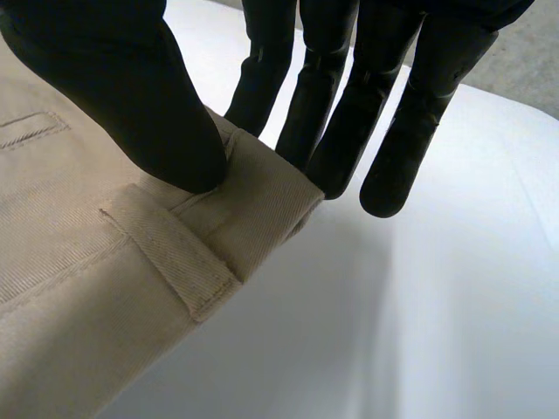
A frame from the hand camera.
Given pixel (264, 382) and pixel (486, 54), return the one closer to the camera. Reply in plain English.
Of pixel (264, 382) and pixel (486, 54), the one in front from the camera's view is pixel (264, 382).
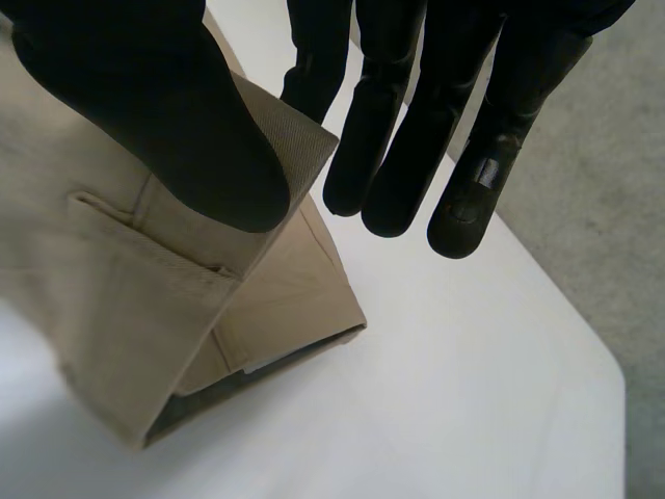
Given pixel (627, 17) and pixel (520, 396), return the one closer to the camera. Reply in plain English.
Of pixel (627, 17) and pixel (520, 396), the one in front from the camera's view is pixel (520, 396).
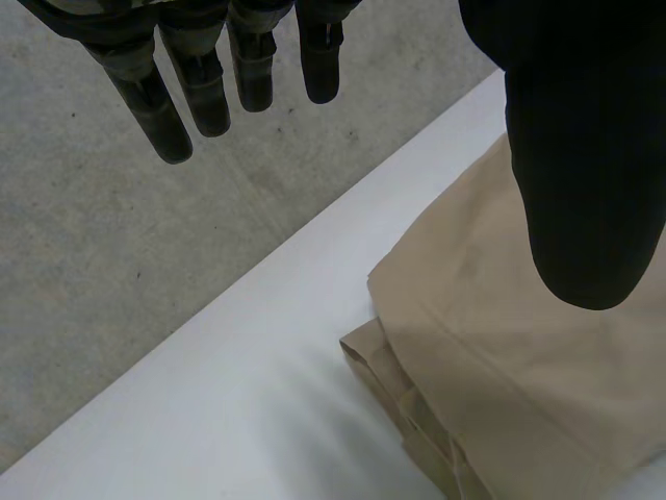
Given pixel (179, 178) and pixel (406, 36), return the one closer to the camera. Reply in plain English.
Of pixel (179, 178) and pixel (406, 36), the one in front from the camera's view is pixel (179, 178).
